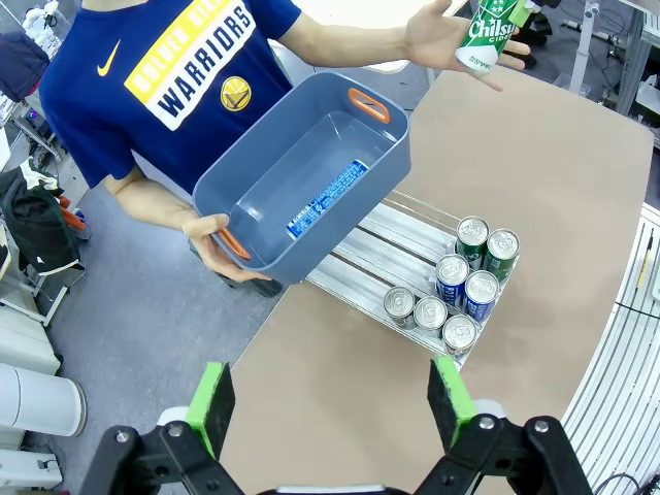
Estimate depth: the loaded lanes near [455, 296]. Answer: 0.580 m.
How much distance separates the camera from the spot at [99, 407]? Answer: 1.799 m.
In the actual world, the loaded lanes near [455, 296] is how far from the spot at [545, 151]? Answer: 0.427 m.
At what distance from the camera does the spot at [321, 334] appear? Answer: 0.715 m.
